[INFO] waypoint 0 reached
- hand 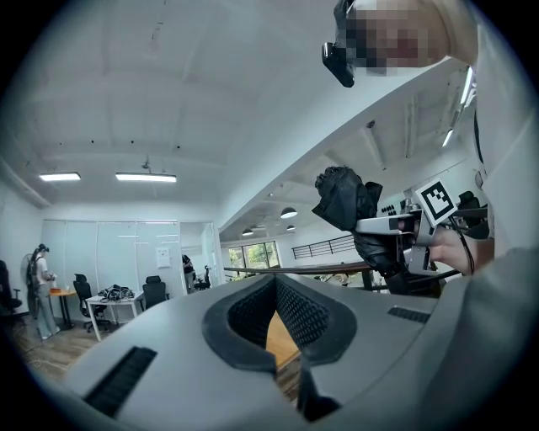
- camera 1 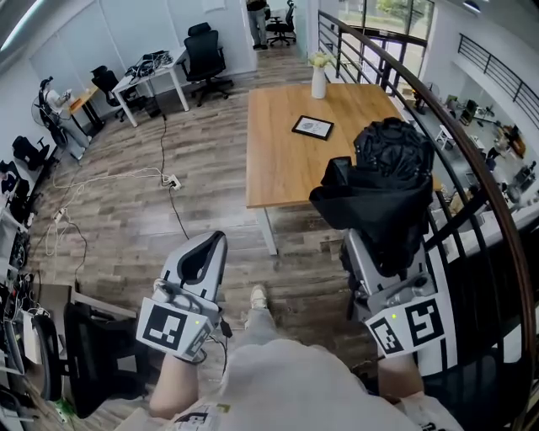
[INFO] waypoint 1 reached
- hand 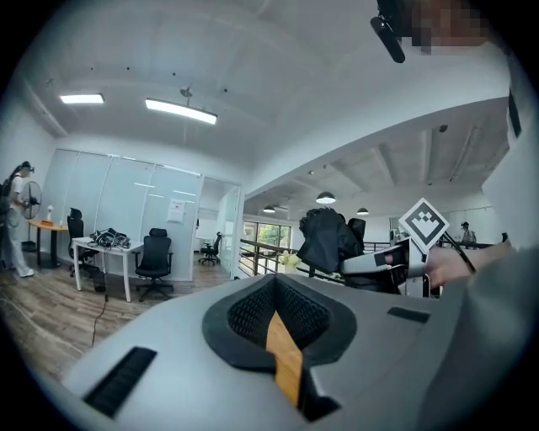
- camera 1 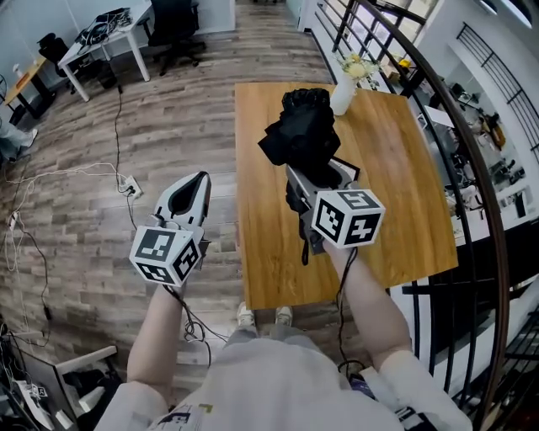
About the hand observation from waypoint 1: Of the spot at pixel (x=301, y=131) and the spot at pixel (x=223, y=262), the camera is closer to the spot at pixel (x=301, y=131).
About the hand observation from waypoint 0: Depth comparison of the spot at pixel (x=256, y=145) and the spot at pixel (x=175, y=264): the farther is the spot at pixel (x=175, y=264).
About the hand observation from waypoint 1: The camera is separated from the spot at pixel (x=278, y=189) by 6.34 m.
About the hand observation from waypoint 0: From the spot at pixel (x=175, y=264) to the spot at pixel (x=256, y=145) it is 3.24 m.
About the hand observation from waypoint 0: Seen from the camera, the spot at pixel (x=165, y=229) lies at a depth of 2.69 m.
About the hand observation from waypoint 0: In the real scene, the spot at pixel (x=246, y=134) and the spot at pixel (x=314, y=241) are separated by 7.23 m, point to point.
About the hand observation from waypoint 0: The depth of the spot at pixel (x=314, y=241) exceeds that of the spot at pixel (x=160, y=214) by 5.10 m.
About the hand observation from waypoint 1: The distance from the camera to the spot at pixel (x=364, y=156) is 3.42 m.
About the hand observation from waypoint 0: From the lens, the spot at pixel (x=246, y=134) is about 2.36 m away.
